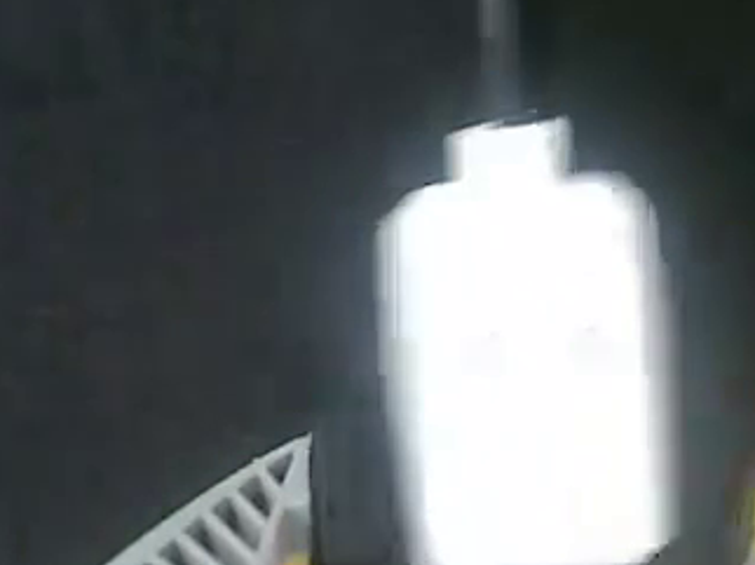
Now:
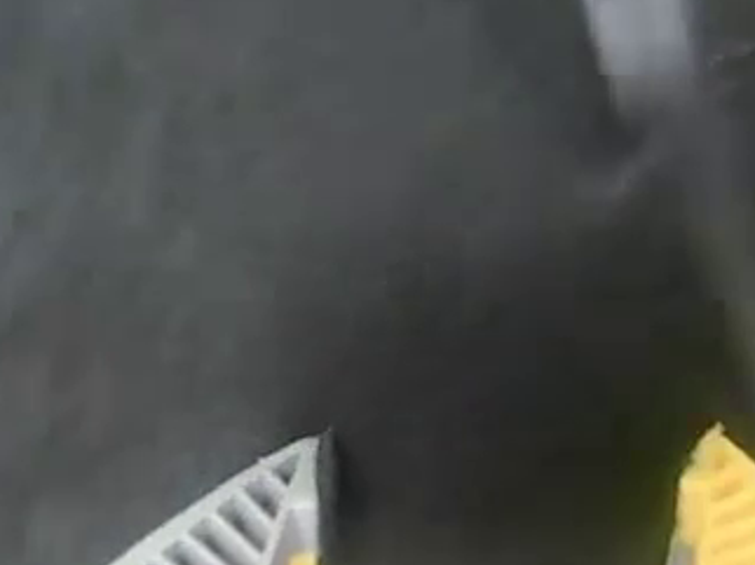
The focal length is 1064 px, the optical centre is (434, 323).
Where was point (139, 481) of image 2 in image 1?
out of view
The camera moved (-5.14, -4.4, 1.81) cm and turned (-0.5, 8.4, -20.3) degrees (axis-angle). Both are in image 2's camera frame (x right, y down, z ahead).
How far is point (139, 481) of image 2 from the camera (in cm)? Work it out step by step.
Match in image 1: out of view, so can't triangulate
Estimated depth ~ 11.7 cm
